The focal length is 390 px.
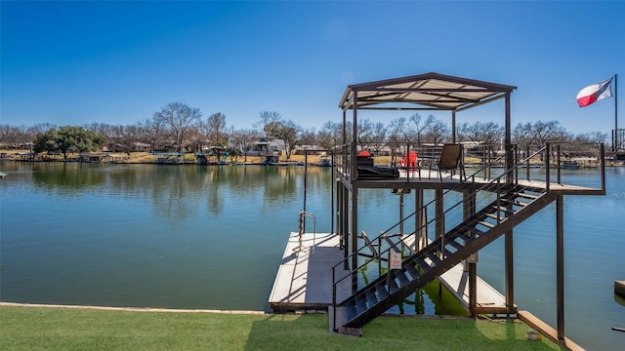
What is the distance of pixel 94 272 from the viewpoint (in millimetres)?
11648

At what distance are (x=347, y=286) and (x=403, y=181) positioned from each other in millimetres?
2559

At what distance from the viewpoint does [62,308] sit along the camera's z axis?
24.0ft

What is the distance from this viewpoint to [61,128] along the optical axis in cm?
7681

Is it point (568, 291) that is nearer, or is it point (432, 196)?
point (568, 291)

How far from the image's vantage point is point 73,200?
25.9 metres

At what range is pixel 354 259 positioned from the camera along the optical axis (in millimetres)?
8273

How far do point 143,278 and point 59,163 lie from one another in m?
76.0

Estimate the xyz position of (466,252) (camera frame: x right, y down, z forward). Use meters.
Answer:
(2.62, 1.31, 6.58)

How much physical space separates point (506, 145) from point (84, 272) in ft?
39.3

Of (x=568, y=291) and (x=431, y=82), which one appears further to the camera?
(x=568, y=291)

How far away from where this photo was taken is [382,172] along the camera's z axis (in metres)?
8.24

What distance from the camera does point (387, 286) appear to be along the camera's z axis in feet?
23.3

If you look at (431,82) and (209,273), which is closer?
(431,82)

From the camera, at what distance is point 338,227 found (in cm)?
1360

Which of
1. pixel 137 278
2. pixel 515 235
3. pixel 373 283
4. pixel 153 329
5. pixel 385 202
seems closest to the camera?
pixel 153 329

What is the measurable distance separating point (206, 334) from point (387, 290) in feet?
10.4

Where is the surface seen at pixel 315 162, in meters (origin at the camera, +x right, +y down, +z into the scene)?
(0.66, -2.54, 74.44)

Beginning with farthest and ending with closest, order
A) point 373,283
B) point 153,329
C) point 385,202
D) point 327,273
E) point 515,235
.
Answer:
point 385,202 → point 515,235 → point 327,273 → point 373,283 → point 153,329

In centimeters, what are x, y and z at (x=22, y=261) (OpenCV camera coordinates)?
(-951, 284, 1269)

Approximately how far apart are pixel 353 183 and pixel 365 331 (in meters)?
2.87

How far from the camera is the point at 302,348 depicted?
17.9 feet

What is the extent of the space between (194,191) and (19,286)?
2152cm
